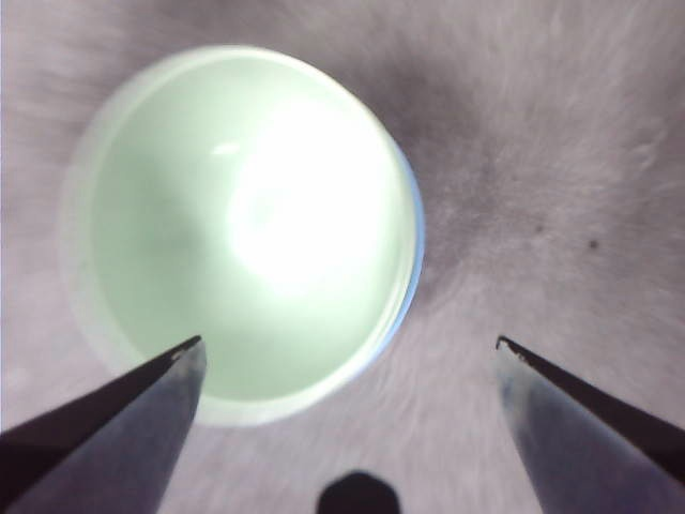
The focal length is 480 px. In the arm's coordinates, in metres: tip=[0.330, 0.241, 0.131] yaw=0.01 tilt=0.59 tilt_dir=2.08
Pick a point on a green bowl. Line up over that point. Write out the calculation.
Green bowl: pixel (243, 214)
Where the gripper would land: (418, 337)
Gap right in the image ≈ -0.090 m
Gap up in the image ≈ 0.064 m
Image right, in the arm's axes = (cos(yaw), sin(yaw)) = (cos(0.01), sin(0.01)) = (1.000, 0.010)
Image up, in the arm's axes = (-sin(yaw), cos(yaw)) = (-0.010, 1.000)
Move = gap right × image right + gap up × image up = -0.090 × (1.000, 0.010) + 0.064 × (-0.010, 1.000) = (-0.091, 0.063) m
Target = tip + move = (0.330, 0.241) + (-0.091, 0.063) = (0.239, 0.304) m
Distance to move = √((-0.091)² + 0.063²) = 0.111 m
Lined up already (within 0.02 m)? 0.111 ≥ 0.02, so no
